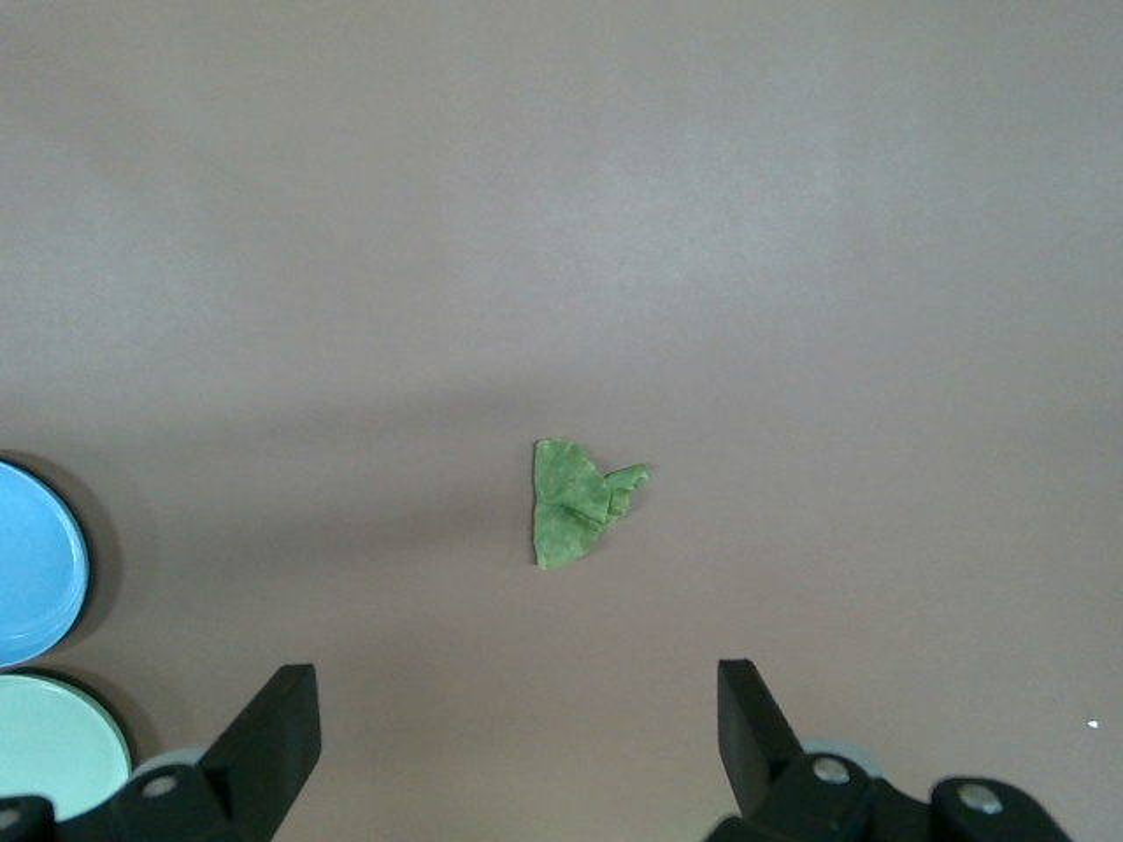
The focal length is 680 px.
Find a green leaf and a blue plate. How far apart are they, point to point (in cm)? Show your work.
Green leaf: at (579, 500), depth: about 60.0 cm
Blue plate: at (44, 562), depth: about 60.4 cm
Offset across the image: about 48.3 cm
Depth offset = 60.4 - 60.0 = 0.4 cm
Total distance = sqrt(offset across the image^2 + depth offset^2) = sqrt(48.3^2 + 0.4^2) = 48.3 cm
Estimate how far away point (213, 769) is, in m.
0.113
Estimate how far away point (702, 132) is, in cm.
55.7
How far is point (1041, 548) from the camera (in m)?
0.620
